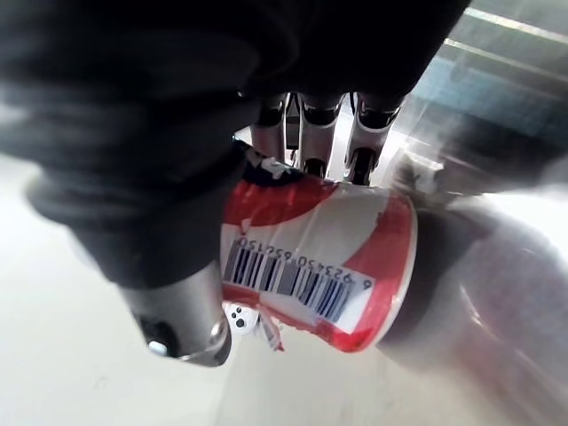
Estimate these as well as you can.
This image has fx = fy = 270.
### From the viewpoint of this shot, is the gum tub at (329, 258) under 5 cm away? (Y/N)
N

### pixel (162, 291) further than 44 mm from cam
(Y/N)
Y

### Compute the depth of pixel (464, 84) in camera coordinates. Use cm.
14.3 cm

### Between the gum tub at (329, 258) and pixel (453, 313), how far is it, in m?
0.089 m

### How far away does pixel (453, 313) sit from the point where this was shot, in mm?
140 mm

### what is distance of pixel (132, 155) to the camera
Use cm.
4.9 cm

